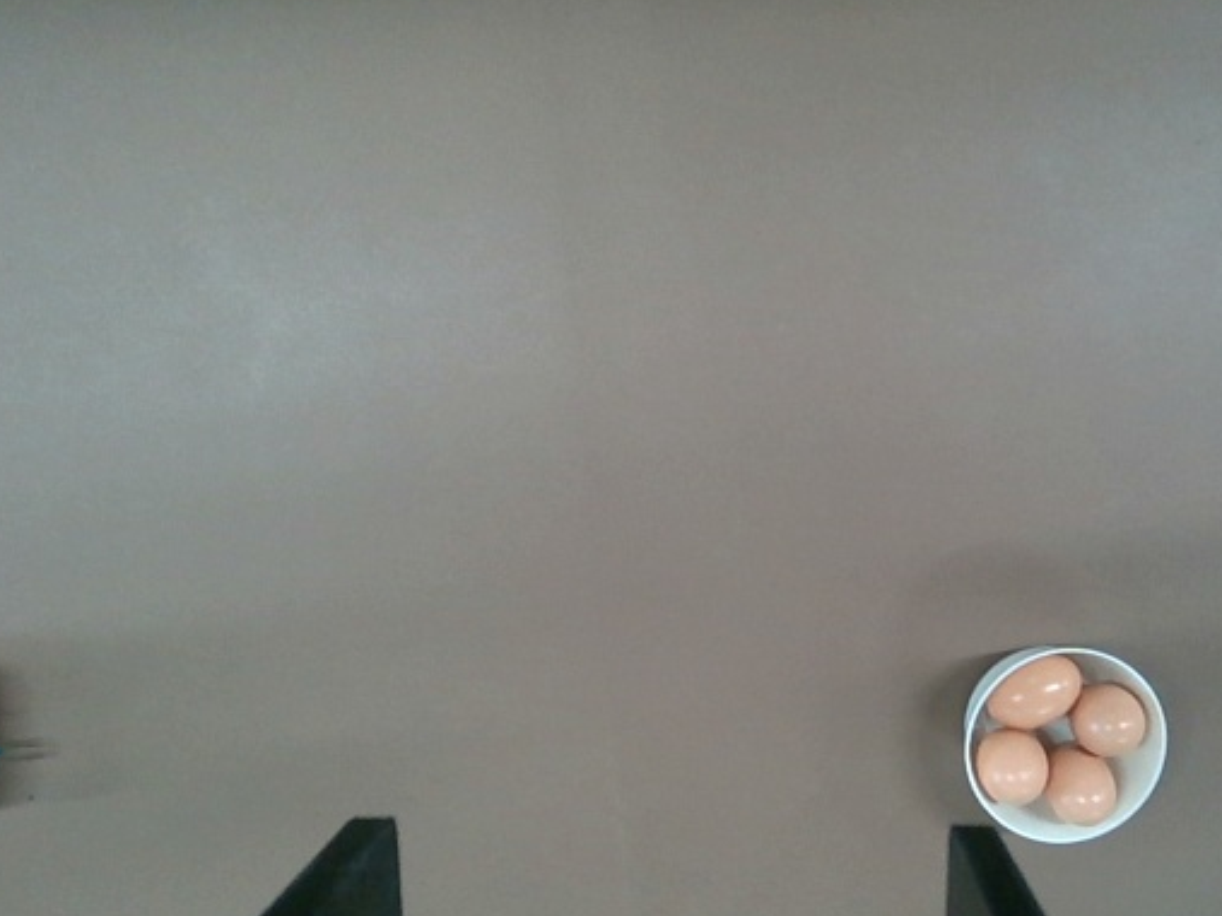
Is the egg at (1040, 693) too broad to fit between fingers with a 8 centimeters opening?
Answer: No.
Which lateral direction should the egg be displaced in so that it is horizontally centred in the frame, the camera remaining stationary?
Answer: left
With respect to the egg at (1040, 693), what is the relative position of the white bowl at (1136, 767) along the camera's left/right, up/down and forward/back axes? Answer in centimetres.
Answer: right: 6.3; down: 4.8; forward: 1.6
